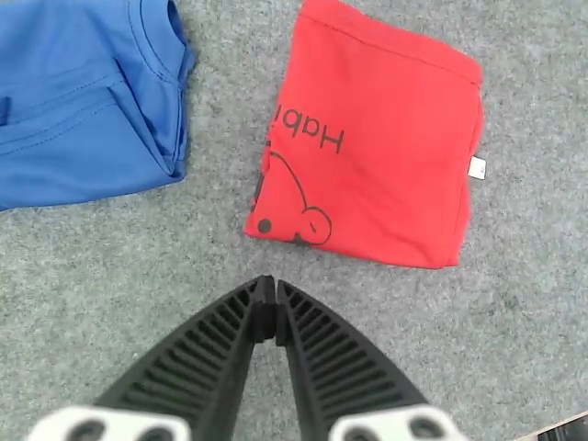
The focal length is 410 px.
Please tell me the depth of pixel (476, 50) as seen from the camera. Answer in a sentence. Measured from the camera, pixel (476, 50) is 34.0 centimeters away.
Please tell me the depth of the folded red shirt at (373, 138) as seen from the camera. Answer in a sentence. Measured from the camera, the folded red shirt at (373, 138) is 29.5 centimeters away.
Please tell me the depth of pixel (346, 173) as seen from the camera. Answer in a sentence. Measured from the camera, pixel (346, 173) is 29.2 centimeters away.
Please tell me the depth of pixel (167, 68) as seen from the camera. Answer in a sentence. Measured from the camera, pixel (167, 68) is 25.9 centimeters away.
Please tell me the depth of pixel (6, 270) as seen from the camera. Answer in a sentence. Measured from the camera, pixel (6, 270) is 25.5 centimeters away.
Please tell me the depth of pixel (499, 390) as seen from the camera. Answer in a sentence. Measured from the camera, pixel (499, 390) is 32.1 centimeters away.
